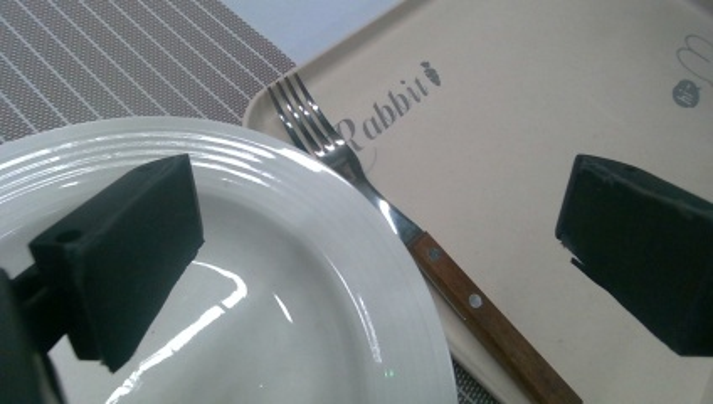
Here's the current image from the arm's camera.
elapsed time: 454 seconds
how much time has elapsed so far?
454 seconds have elapsed.
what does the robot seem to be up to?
probably picking up or placing tableware
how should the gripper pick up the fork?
close the jaws gently around the sides of its wooden handle and lift it slowly so it doesn't knock the plate.
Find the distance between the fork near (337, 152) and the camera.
19 cm
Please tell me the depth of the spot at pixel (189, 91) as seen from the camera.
20 cm
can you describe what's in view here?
a shiny white plate sits beside a beige tray with grey lettering on it, and a fork with a wooden handle lies between them. a striped mat is underneath in the upper left, and two dark gripper jaws show at the left and right.
